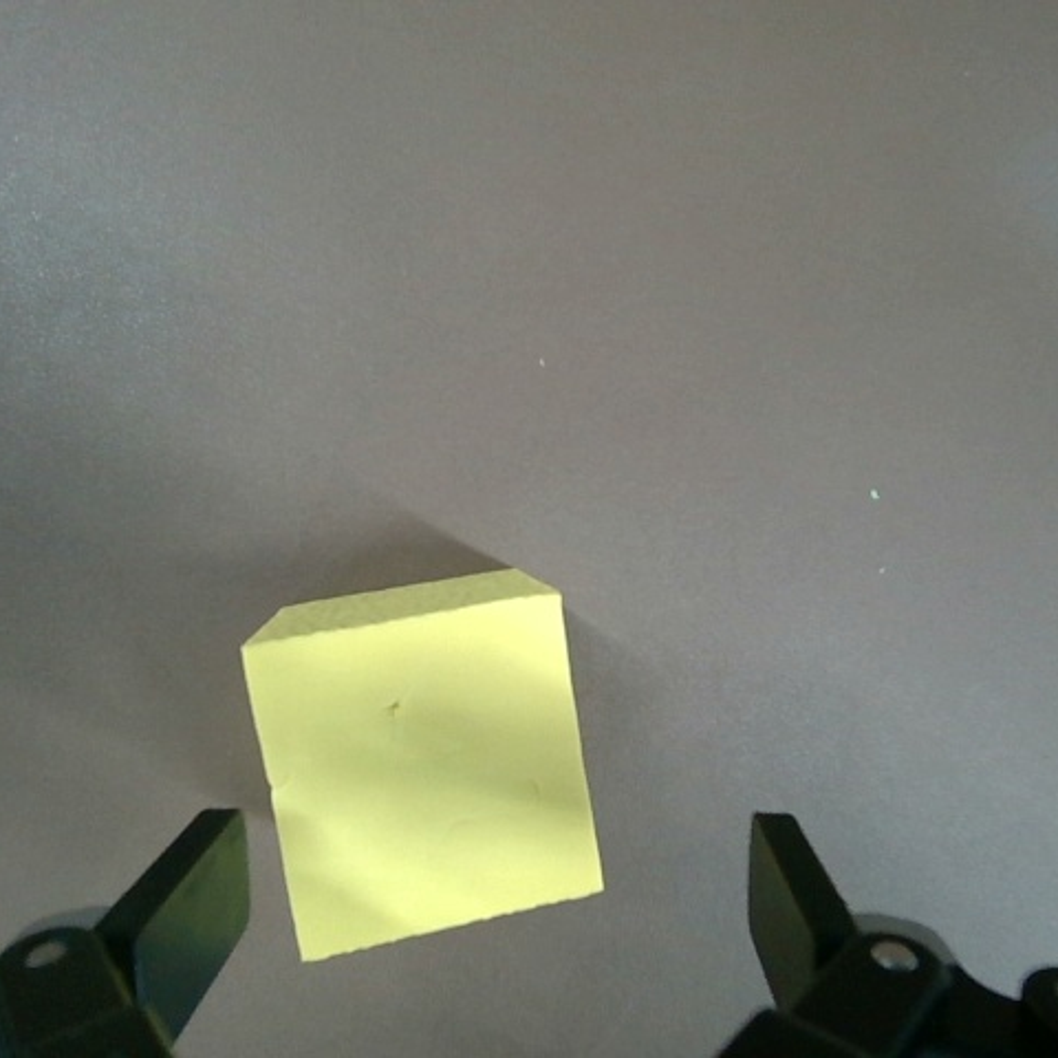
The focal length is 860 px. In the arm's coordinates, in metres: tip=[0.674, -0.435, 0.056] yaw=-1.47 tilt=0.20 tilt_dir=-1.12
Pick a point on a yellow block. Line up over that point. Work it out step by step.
Yellow block: pixel (415, 706)
Going straight down, the gripper lands at: (497, 861)
Offset right in the image: about -0.015 m
Offset up in the image: about 0.031 m
Image right, in the arm's axes = (cos(yaw), sin(yaw)) = (cos(-1.47), sin(-1.47)) = (0.101, -0.995)
Image up, in the arm's axes = (-sin(yaw), cos(yaw)) = (0.995, 0.101)
Move = offset right * image right + offset up * image up = -0.015 * (0.101, -0.995) + 0.031 * (0.995, 0.101) = (0.029, 0.018) m
New position = tip + move = (0.674, -0.435) + (0.029, 0.018) = (0.703, -0.417) m
Distance to move = sqrt(0.029^2 + 0.018^2) = 0.034 m
Lined up before the move (within 0.02 m)? 0.034 >= 0.02, so no
